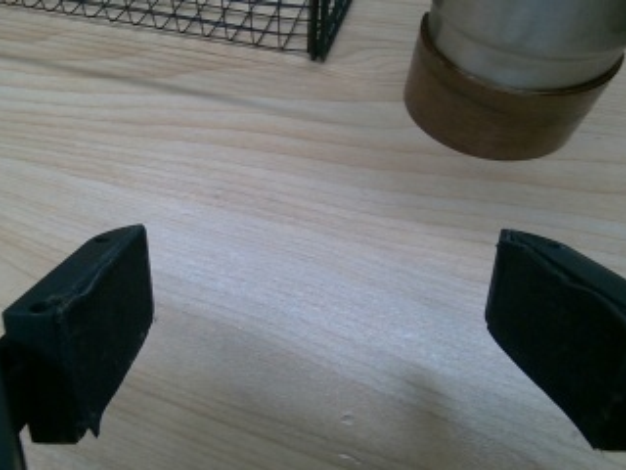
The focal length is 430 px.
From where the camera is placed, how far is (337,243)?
0.142m

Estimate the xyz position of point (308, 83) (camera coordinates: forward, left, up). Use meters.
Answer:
(0.188, 0.002, 0.067)

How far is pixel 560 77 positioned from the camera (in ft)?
0.447

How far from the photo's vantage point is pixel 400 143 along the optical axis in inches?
6.63

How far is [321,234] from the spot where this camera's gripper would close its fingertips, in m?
0.033

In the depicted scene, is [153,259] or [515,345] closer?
[515,345]

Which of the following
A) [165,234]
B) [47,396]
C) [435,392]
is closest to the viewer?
[47,396]

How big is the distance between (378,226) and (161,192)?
7.9 centimetres

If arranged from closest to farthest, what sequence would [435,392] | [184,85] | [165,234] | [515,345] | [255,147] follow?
[515,345]
[435,392]
[165,234]
[255,147]
[184,85]

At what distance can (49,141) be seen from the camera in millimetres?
165

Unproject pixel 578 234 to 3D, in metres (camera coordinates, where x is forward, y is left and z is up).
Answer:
(0.148, -0.088, 0.000)

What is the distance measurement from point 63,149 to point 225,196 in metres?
0.072

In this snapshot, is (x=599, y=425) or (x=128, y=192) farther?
(x=128, y=192)

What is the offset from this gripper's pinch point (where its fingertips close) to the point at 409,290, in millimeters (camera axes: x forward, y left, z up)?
(21, -29, -9)

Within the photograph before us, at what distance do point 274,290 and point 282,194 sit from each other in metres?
0.038

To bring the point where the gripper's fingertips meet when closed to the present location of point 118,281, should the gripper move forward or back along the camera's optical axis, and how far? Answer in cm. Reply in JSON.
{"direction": "back", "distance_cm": 3.5}

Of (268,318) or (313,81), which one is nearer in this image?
(268,318)

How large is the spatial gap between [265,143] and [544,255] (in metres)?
0.112

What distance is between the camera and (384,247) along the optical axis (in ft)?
0.466

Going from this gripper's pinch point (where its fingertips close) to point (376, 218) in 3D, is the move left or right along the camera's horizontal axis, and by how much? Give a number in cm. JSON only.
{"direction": "right", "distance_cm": 2.1}

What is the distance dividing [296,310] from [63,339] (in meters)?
0.076

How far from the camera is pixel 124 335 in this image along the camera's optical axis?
79 mm

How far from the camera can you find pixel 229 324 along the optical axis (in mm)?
125

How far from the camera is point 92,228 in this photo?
0.143m

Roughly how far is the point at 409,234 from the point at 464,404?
0.180ft

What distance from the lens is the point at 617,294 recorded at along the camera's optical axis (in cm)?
6.9

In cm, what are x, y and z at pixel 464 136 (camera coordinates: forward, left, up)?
(16.1, -5.6, 3.7)
